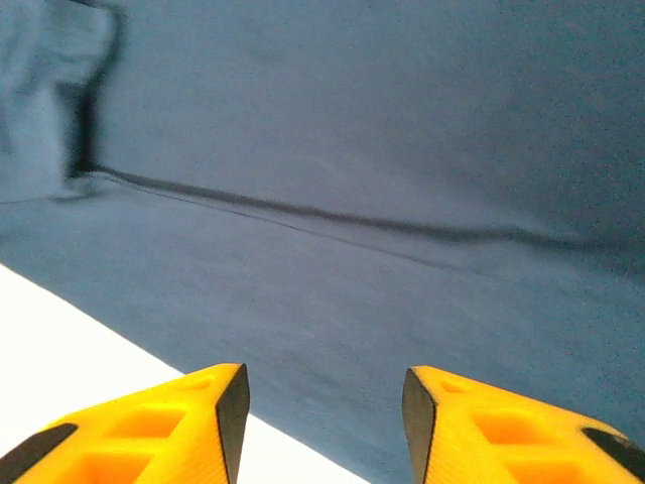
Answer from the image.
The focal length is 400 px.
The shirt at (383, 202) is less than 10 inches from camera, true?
yep
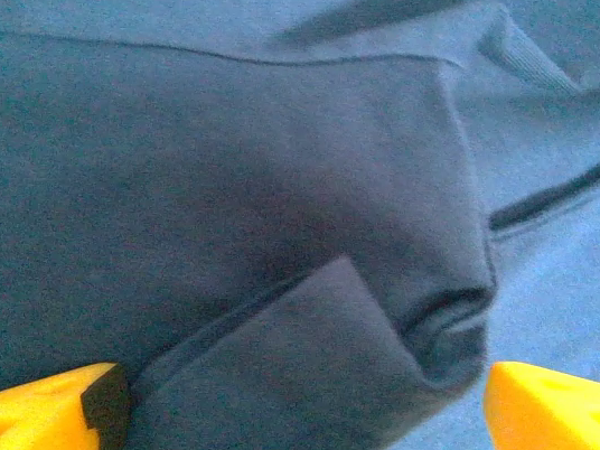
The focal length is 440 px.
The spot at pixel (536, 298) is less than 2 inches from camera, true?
nope
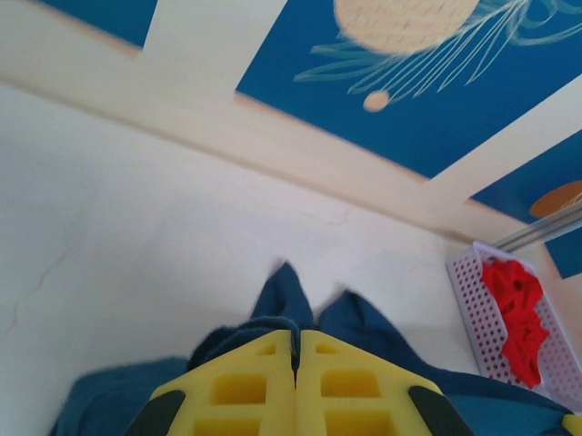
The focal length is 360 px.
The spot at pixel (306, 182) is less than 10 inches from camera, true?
nope
